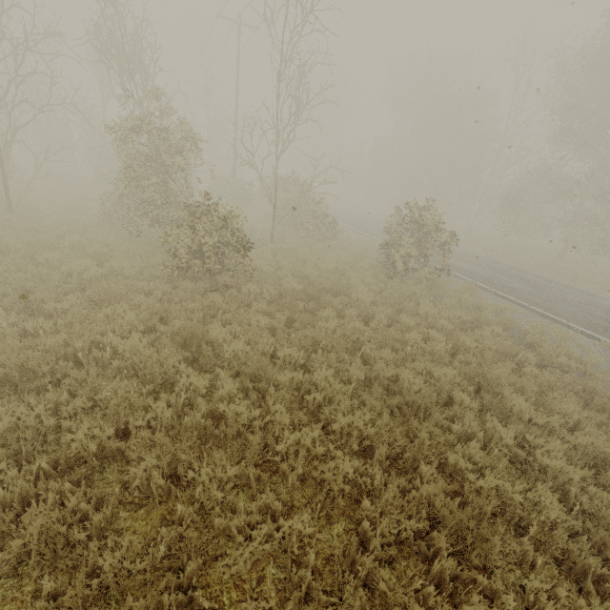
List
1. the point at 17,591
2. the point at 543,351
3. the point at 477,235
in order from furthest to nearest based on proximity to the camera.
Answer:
1. the point at 477,235
2. the point at 543,351
3. the point at 17,591

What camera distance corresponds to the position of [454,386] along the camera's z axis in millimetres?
6027

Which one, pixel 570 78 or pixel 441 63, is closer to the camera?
pixel 570 78

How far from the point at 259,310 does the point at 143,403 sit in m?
4.04

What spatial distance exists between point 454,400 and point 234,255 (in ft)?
22.3

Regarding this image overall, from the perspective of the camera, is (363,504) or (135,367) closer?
(363,504)

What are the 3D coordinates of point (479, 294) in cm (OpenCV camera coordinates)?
(739, -42, 1288)

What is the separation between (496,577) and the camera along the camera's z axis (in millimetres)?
3381

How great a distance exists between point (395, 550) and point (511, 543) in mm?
1615

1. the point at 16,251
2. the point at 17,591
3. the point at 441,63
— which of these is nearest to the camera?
the point at 17,591

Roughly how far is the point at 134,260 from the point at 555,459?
11955mm

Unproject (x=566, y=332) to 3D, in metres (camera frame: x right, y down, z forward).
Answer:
(8.12, 0.84, 9.47)

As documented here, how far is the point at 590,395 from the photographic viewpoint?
23.2 ft

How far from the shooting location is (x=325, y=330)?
773 cm

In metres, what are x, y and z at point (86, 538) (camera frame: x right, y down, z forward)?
(-2.05, 2.18, 2.86)

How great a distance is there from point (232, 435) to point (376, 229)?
2188 centimetres

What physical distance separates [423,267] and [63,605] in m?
14.6

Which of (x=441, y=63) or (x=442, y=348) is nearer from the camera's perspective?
(x=442, y=348)

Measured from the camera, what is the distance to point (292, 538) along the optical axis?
3.36 meters

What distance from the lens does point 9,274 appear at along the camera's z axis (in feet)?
24.6

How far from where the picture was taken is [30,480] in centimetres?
348
